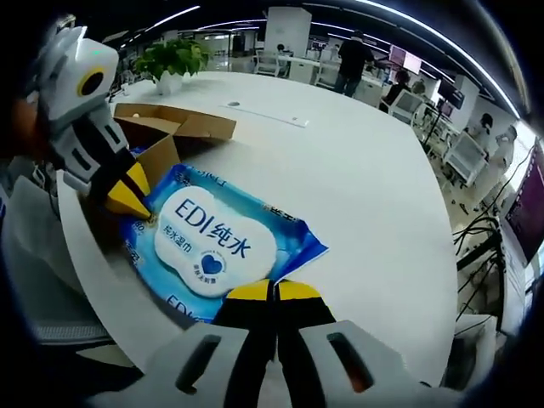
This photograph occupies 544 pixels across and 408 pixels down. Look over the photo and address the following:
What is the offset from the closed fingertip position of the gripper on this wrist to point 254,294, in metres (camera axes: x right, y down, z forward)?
(-0.021, -0.006, -0.042)

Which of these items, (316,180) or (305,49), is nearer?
(316,180)

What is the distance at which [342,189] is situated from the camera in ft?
0.97

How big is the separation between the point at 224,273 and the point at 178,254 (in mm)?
42

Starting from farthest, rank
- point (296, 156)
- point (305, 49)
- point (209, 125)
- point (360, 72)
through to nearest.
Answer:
1. point (305, 49)
2. point (360, 72)
3. point (296, 156)
4. point (209, 125)

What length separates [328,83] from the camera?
2.49m

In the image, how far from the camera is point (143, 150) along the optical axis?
239 mm

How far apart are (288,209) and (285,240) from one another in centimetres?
12.3

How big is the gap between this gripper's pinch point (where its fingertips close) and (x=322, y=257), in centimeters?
9.8

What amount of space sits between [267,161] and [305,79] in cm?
300.4

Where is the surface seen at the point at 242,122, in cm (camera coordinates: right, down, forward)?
(-7.7, -20.3, 42.8)

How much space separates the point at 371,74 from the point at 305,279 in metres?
5.93

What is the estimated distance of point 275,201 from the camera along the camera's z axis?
0.867ft

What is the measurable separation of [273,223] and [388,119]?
2.840ft

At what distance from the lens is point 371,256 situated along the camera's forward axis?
214 millimetres

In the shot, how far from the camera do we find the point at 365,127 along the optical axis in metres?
0.52

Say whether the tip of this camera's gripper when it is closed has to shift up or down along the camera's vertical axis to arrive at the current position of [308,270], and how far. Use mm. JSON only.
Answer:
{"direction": "down", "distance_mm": 27}

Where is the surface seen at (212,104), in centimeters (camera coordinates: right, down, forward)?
(-20.5, -33.0, 52.0)

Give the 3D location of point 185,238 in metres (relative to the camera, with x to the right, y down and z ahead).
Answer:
(-0.071, 0.030, 0.132)

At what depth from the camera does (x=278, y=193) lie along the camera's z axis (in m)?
0.28

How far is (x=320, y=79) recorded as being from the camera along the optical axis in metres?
2.49

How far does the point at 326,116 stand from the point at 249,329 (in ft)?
1.95

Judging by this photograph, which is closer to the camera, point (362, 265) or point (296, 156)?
point (362, 265)

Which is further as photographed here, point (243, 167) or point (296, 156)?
point (296, 156)

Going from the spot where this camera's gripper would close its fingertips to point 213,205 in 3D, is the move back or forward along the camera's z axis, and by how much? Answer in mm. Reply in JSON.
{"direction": "forward", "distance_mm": 23}

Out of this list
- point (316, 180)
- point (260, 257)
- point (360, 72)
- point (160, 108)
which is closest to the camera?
point (260, 257)

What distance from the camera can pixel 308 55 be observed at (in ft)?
12.88
